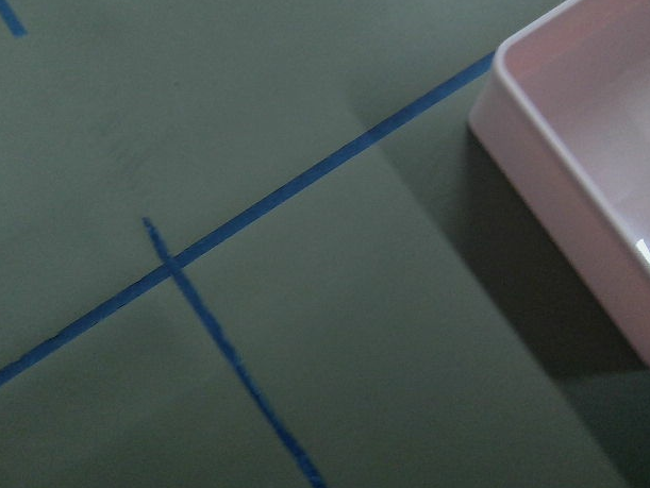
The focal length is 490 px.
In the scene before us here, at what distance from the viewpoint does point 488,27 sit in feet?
1.199

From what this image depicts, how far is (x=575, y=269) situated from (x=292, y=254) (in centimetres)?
20.0

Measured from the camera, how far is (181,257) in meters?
0.357

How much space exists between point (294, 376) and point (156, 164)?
0.184 m

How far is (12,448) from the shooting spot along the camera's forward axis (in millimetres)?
349

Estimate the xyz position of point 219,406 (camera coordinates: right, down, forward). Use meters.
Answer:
(-0.074, 0.115, 0.349)

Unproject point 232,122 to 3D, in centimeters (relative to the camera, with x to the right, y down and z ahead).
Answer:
(-6.8, -8.9, 36.3)

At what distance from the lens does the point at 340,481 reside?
1.130ft

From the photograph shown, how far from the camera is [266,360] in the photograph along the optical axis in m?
0.351

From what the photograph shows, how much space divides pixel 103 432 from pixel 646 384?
382 millimetres

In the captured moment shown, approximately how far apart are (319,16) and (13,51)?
23.2 centimetres

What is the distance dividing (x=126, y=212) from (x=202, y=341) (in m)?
0.110

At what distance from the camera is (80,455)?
0.348 meters

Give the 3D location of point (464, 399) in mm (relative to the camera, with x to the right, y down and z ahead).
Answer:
(97, 109, 346)

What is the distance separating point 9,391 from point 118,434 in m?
0.086

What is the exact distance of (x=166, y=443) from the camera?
348mm

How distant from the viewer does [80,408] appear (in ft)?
1.148

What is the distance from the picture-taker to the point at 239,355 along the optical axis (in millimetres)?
351
